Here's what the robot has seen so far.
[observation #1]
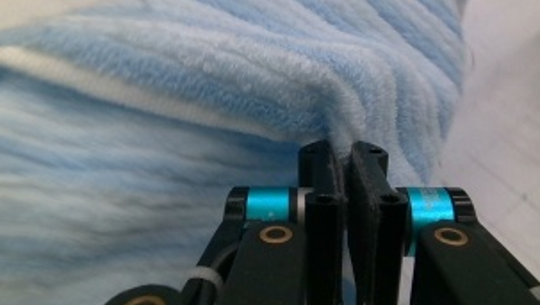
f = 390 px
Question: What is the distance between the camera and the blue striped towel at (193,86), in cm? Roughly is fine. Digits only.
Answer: 11

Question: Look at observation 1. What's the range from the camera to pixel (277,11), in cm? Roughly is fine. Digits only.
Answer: 14

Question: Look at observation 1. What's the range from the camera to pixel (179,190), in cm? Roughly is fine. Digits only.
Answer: 12

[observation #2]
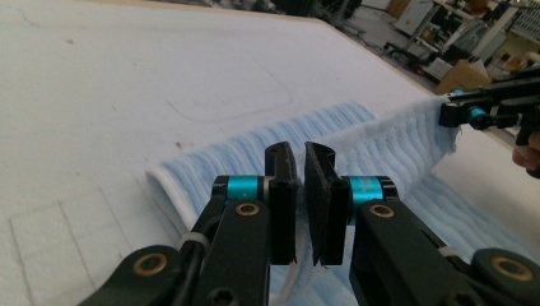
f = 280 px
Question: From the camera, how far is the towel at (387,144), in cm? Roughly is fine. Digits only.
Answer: 21

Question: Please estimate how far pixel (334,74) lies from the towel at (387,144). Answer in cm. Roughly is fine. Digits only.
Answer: 24

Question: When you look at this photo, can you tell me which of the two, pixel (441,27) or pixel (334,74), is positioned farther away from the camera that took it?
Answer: pixel (441,27)

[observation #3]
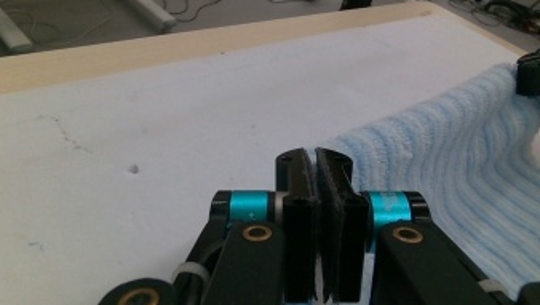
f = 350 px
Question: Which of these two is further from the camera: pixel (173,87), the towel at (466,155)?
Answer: pixel (173,87)

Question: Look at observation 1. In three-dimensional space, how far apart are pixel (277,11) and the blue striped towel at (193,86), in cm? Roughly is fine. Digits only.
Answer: 5

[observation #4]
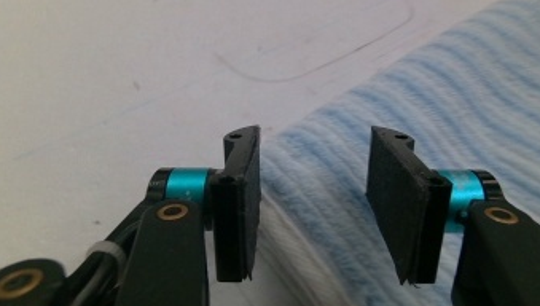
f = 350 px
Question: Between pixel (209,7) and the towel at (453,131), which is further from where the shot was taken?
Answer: pixel (209,7)

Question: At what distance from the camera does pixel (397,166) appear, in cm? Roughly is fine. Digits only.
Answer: 8

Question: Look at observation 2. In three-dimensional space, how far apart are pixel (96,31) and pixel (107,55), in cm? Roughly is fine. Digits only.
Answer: 5

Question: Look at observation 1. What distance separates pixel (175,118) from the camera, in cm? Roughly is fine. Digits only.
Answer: 12

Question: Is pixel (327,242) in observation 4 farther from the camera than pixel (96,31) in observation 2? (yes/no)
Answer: No

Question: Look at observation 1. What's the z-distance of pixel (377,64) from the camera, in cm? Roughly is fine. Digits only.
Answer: 12

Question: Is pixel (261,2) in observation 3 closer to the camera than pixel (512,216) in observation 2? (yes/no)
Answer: No

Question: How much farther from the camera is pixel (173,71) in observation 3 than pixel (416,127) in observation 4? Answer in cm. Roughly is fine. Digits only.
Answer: 12

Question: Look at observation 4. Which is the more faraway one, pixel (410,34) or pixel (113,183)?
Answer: pixel (410,34)

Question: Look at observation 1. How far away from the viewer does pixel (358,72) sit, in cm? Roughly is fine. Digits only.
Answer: 11

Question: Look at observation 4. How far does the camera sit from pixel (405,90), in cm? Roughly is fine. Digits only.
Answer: 17

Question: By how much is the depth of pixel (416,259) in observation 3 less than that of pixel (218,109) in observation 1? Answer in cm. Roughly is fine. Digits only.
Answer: 5

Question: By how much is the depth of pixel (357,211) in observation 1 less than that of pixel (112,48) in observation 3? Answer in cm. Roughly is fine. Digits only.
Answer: 19

